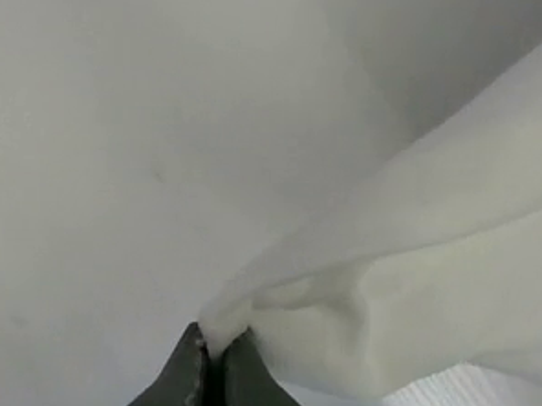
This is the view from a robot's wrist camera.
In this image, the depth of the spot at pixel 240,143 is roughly 39.9 cm.
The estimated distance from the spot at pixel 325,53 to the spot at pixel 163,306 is 16.8 cm.
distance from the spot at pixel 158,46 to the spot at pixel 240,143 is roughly 7.6 cm
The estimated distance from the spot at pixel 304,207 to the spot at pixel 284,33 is 9.4 cm.
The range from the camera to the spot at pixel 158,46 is 41.4 cm.
